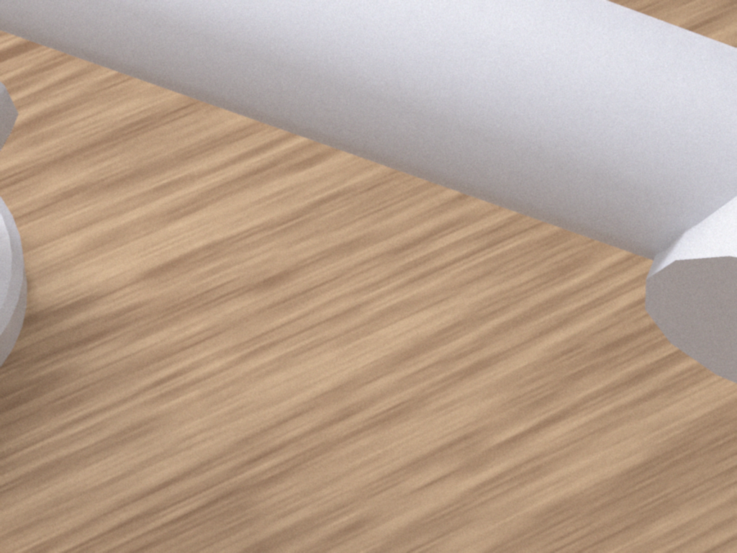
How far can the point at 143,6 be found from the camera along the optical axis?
479mm

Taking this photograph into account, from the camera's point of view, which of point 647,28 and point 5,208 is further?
point 5,208

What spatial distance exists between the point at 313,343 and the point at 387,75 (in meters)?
0.302

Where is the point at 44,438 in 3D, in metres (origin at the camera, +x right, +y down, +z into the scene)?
(-0.121, 0.060, 0.751)

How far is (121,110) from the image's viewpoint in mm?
805

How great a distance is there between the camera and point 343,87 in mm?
486

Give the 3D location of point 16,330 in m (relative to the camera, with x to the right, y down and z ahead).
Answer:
(-0.132, 0.020, 0.754)

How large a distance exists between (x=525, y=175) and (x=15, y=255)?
0.297 meters

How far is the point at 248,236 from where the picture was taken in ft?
2.593

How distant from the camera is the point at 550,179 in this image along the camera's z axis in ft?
1.628

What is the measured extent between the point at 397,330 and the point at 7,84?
0.185 meters

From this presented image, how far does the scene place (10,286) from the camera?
2.412 ft

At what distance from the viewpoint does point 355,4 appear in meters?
0.481

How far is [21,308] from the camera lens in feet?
2.461

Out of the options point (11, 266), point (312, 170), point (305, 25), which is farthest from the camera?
point (312, 170)

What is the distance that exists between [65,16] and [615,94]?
0.134 metres

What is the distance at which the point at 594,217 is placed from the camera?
1.655 feet

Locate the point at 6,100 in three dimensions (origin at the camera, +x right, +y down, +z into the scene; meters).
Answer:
(-0.119, -0.058, 0.662)

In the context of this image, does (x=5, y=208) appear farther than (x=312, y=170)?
No

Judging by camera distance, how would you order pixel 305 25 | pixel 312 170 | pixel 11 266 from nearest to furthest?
pixel 305 25, pixel 11 266, pixel 312 170

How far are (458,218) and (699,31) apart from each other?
139 millimetres

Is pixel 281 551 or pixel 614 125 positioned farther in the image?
pixel 281 551

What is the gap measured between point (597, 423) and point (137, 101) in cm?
22.3
